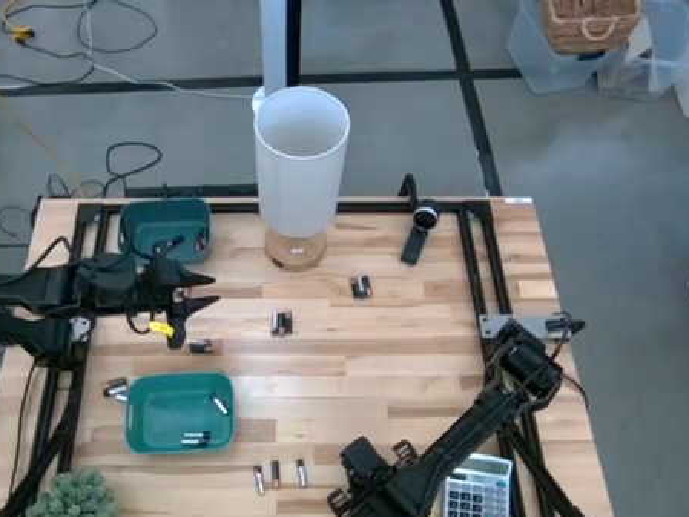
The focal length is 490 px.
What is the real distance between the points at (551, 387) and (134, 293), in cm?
61.4
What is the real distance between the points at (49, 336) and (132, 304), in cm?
24.4
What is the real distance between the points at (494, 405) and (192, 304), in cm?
46.7
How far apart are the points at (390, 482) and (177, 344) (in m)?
0.375
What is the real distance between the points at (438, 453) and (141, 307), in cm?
48.6
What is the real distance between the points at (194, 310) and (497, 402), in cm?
47.9
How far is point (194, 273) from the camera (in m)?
0.828
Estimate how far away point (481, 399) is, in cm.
64.5
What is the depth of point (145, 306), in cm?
77.0
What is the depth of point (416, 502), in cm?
68.3
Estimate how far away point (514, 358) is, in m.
0.670
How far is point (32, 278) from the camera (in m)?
0.721
